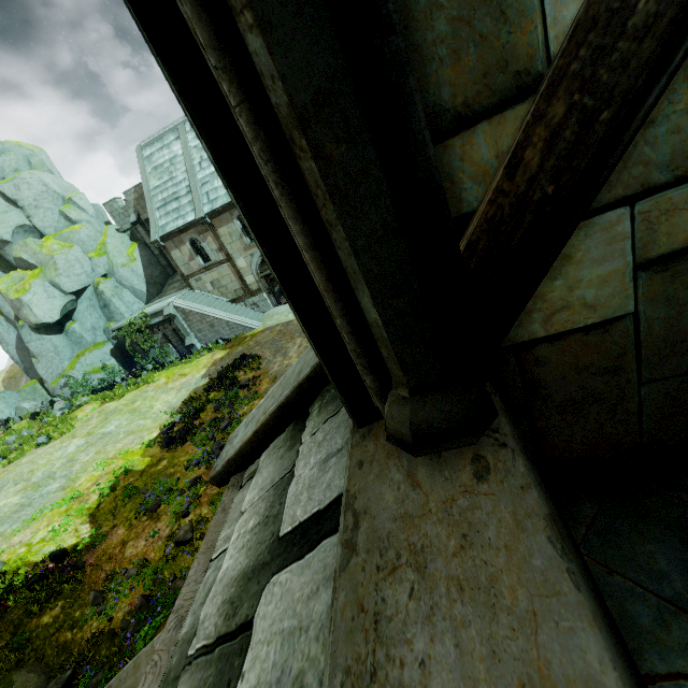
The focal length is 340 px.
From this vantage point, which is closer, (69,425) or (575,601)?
(575,601)

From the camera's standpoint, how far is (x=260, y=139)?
3.11 feet

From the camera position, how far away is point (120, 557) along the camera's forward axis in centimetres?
1030

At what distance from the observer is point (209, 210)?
21938mm

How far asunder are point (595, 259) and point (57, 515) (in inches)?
658

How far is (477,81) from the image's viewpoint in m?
1.00

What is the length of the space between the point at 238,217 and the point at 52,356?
16766mm

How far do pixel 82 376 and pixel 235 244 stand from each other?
1449 centimetres

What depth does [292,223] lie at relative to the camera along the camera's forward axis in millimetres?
1059

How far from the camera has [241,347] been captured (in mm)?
21438

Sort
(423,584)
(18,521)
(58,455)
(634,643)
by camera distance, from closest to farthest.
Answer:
(423,584)
(634,643)
(18,521)
(58,455)

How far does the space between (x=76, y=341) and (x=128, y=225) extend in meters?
10.1

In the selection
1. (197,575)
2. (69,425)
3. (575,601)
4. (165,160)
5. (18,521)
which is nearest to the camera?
(575,601)

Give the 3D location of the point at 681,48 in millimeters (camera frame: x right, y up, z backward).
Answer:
(919, 805, -938)

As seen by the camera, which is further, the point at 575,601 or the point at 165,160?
the point at 165,160

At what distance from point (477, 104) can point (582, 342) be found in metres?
1.01

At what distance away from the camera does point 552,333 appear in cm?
143

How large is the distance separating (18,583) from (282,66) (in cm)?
1450

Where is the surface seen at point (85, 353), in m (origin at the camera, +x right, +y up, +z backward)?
(-19.15, -0.68, -25.48)

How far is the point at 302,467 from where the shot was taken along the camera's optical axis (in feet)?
6.84

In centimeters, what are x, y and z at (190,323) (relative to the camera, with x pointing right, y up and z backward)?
(-1050, 144, -2358)

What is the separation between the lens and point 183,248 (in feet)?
77.9

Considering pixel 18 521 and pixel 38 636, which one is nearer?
pixel 38 636
